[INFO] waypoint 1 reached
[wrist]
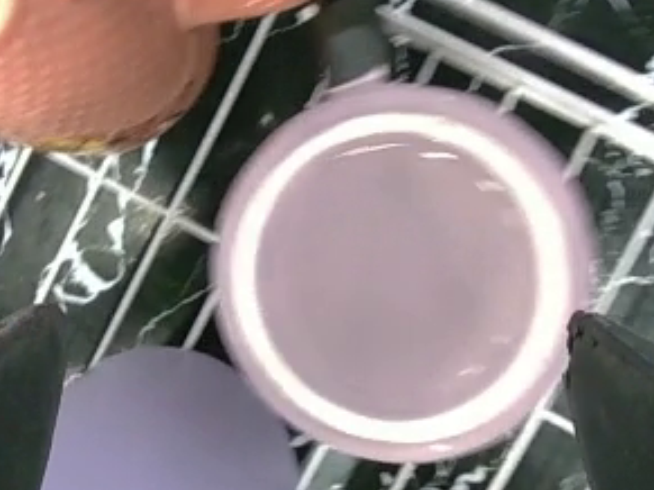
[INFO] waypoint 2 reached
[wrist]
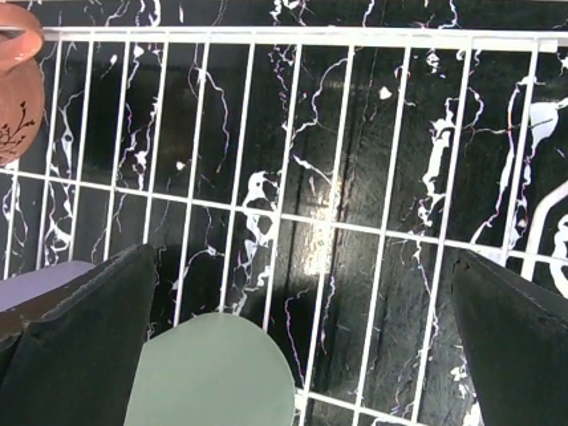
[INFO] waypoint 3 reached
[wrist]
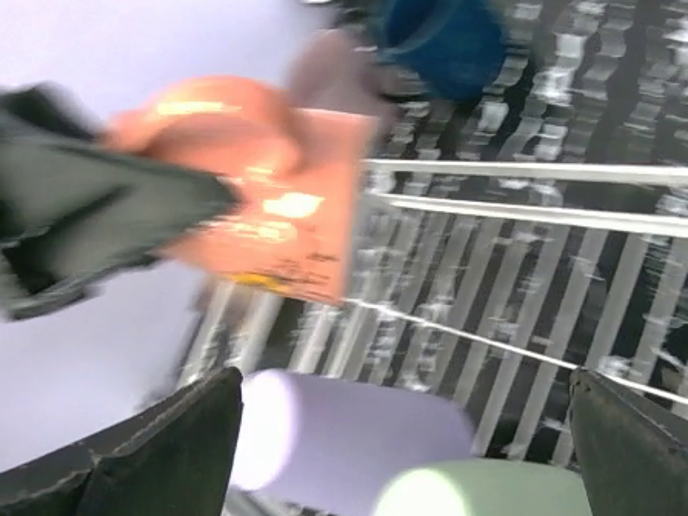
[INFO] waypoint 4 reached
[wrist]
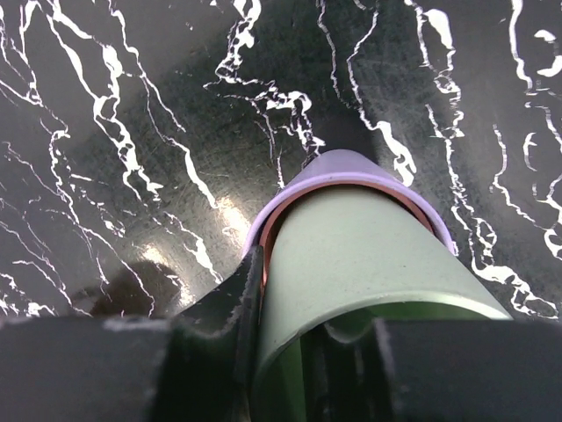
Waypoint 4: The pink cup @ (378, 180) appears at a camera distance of 5 inches.
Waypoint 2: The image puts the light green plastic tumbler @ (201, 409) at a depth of 8 inches.
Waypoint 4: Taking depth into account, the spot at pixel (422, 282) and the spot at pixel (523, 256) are 9 inches apart.
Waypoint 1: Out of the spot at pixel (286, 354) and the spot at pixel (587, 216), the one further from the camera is the spot at pixel (587, 216).
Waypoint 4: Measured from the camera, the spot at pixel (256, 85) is 9 inches away.
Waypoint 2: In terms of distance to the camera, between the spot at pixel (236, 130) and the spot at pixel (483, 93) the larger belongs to the spot at pixel (236, 130).
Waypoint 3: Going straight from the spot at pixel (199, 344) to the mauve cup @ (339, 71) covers 14 inches.
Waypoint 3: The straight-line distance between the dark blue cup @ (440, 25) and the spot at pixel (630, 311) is 10 inches.
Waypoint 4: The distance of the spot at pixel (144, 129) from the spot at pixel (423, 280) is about 9 inches.
